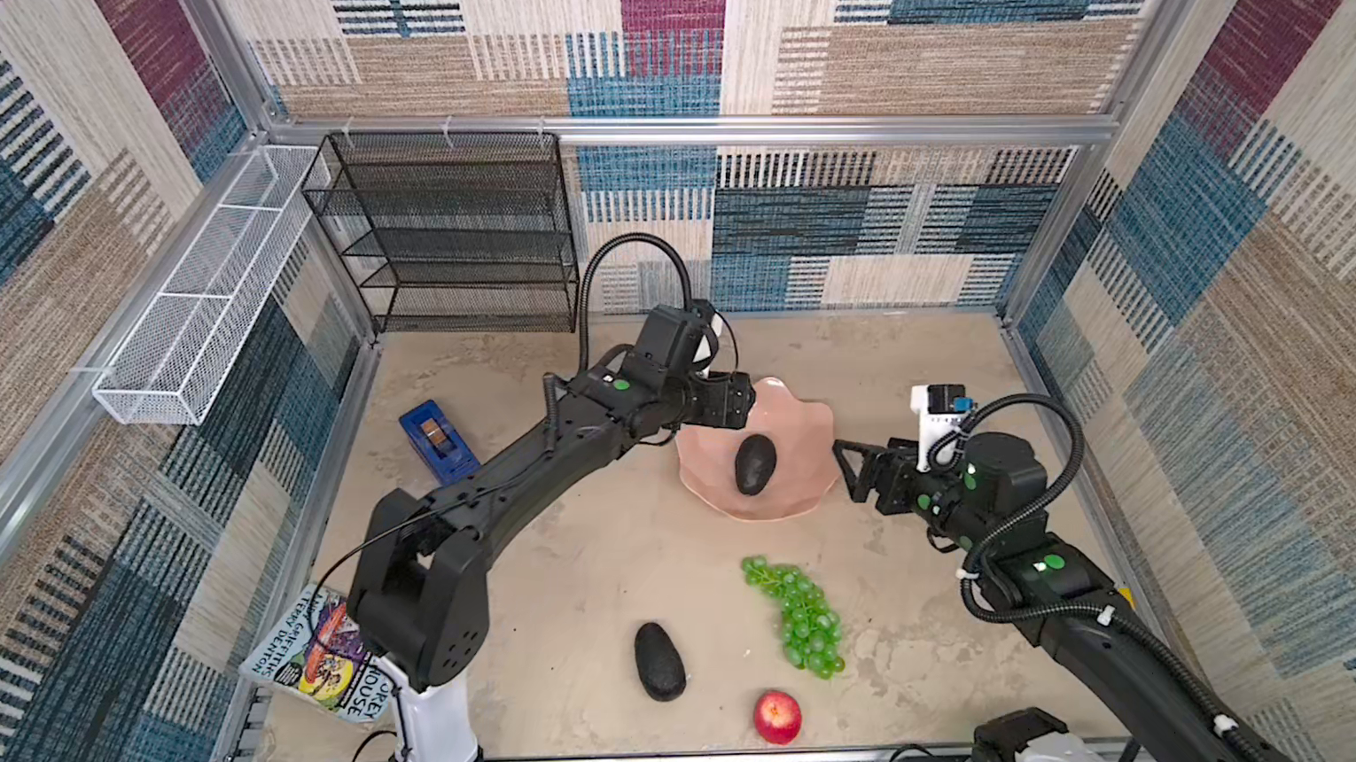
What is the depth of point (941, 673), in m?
0.84
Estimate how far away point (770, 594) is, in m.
0.89
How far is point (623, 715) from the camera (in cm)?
80.8
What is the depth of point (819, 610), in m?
0.85
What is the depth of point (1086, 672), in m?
0.53
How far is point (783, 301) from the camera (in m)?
1.26
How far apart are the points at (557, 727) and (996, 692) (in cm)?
53.8
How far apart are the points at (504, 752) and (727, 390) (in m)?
0.50
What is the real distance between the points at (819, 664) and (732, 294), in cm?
67.0
